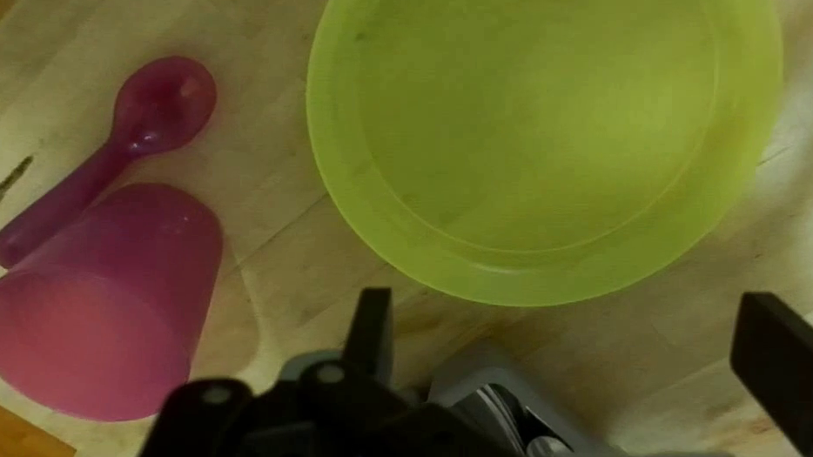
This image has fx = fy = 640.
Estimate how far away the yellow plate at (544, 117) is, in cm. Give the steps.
Real span ≈ 18.4 cm
Edge pixels: (307, 118), (776, 118)
Apparent span = 776 - 307 = 469 px
Depth = focal length · real span / apparent span = 640 · 18.4 / 469 = 25.1 cm
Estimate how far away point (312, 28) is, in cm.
25.2
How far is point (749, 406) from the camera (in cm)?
36.7
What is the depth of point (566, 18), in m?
0.25
